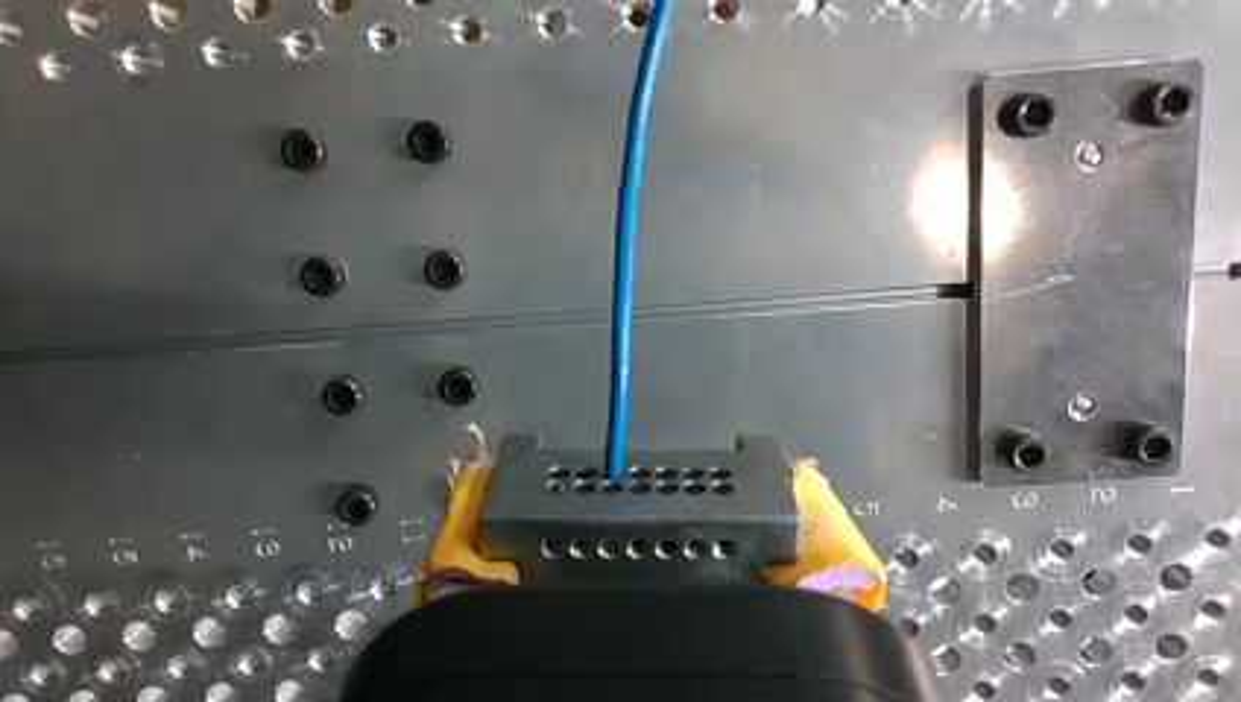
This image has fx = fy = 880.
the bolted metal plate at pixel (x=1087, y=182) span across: 5 centimeters
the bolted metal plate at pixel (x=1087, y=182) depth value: 21 centimeters
